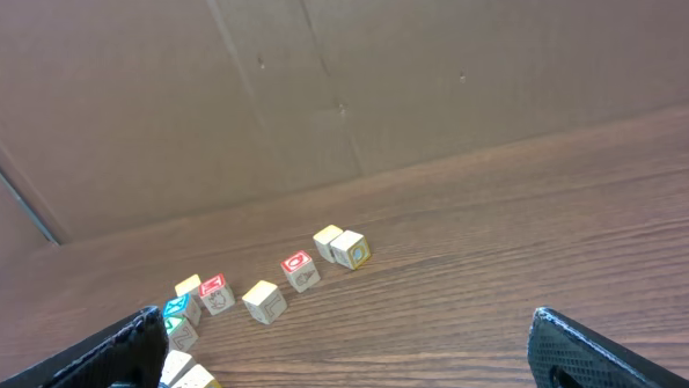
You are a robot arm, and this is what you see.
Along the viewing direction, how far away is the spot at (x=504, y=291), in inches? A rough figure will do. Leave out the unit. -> 13
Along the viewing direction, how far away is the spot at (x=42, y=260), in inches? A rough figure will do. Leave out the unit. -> 34
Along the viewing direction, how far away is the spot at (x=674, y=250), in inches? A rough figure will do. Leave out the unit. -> 12
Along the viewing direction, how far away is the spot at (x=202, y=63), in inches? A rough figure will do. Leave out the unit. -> 25
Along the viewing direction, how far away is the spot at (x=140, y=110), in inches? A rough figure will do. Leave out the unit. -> 27
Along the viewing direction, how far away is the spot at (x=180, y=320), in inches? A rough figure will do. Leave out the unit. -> 16
